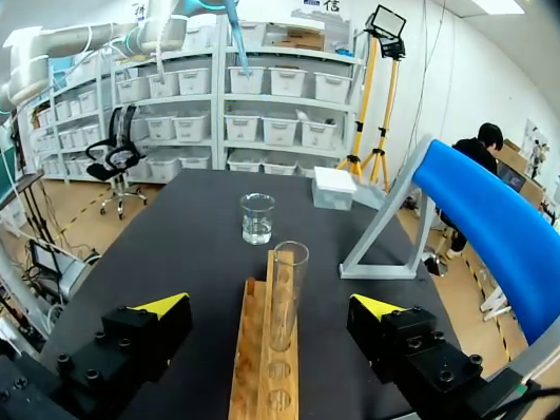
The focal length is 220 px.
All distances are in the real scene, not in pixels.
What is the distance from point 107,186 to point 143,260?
8.478 feet

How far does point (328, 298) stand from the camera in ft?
1.106

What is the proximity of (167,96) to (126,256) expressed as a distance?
182.0 cm

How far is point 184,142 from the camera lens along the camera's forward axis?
1.815 m

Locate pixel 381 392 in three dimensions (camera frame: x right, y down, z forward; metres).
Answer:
(0.137, 0.236, 0.196)

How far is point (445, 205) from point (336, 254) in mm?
260

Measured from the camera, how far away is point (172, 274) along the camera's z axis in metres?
0.345

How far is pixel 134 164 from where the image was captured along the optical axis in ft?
5.325

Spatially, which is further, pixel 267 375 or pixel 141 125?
pixel 141 125

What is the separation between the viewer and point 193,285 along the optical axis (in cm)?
33.3

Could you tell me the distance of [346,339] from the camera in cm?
27.2

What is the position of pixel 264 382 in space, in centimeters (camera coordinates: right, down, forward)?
(-1.2, 15.0, 15.2)

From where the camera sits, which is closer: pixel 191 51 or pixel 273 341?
pixel 273 341

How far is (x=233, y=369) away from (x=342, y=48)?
2450mm

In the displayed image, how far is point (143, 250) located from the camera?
38.3 centimetres

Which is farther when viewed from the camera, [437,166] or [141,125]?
[141,125]

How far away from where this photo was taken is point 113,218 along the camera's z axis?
5.317ft

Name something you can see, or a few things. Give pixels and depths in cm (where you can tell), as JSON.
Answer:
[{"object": "clear test tube", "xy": [286, 290]}, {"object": "rack", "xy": [269, 374], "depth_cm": 15.9}]
